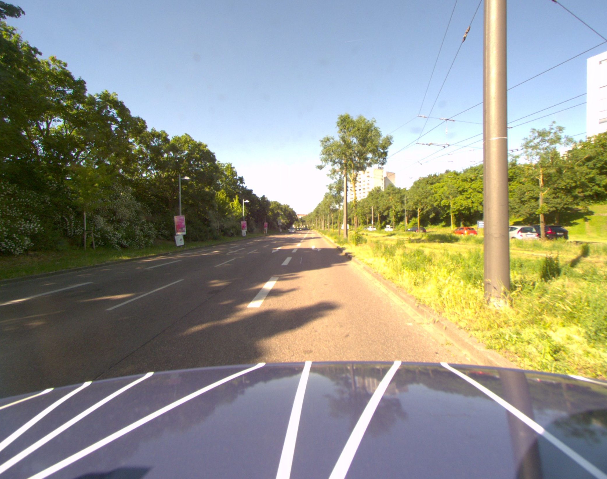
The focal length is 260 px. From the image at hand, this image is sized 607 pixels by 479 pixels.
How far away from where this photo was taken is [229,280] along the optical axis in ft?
29.0

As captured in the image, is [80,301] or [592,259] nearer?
[80,301]

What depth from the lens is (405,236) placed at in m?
30.2

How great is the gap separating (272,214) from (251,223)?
773cm

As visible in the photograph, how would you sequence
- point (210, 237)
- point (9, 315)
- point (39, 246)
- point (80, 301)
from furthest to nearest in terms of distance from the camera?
point (210, 237) → point (39, 246) → point (80, 301) → point (9, 315)

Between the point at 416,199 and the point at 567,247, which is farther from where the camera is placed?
the point at 416,199

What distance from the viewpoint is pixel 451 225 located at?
172ft

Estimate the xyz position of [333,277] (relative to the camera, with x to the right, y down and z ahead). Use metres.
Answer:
(0.98, 1.24, 8.80)

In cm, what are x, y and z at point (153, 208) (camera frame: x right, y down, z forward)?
(-1447, -306, 2564)

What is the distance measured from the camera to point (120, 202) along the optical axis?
21.0 m

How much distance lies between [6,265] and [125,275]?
6.12 m

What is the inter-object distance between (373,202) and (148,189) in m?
43.0

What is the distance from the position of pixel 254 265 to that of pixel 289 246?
11532 mm

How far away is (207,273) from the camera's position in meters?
10.5

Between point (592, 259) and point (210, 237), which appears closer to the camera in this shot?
point (592, 259)

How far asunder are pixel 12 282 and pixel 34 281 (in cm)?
60

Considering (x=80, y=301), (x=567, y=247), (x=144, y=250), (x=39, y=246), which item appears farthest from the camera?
(x=144, y=250)

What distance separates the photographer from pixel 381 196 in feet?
179

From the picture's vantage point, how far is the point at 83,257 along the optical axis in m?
15.0

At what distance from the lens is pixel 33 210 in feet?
47.3

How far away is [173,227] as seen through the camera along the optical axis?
2648 cm

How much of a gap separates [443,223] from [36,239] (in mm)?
62045

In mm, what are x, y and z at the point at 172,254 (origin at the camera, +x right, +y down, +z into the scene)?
(-9482, 1055, 19407)
